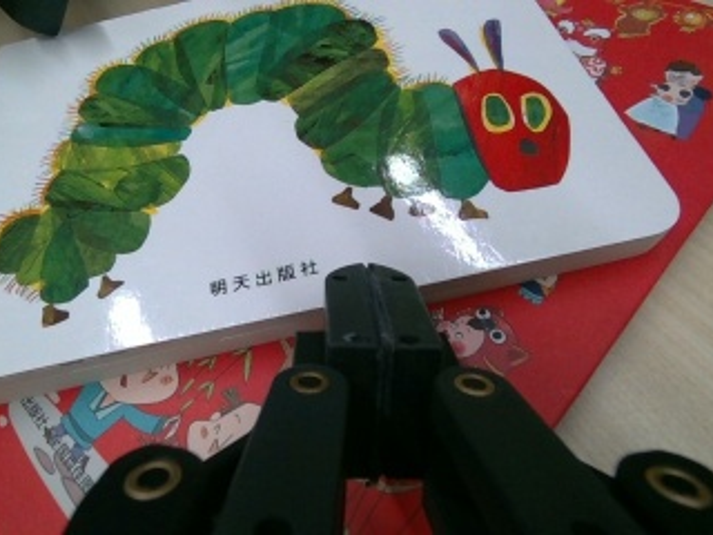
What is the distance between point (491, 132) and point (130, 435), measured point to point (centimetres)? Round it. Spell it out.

Eleven centimetres

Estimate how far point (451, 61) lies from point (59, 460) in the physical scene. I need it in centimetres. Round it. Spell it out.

Fourteen centimetres

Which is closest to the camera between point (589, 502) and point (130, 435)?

Point (589, 502)

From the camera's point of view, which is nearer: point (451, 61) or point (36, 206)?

Point (36, 206)

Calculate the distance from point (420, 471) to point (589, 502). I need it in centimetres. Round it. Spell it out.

Three centimetres

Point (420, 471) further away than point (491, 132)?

No

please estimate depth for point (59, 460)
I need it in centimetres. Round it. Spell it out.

Eleven centimetres

